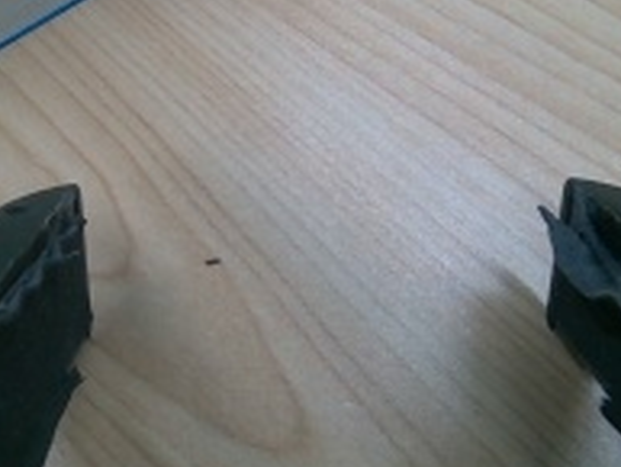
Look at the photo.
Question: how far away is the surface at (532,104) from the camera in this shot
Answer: 12.6cm.

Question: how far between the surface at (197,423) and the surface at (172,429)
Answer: 0.4cm.

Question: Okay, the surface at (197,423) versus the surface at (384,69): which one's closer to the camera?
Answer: The surface at (197,423).

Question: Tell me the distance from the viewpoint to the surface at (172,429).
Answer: 9.8cm.

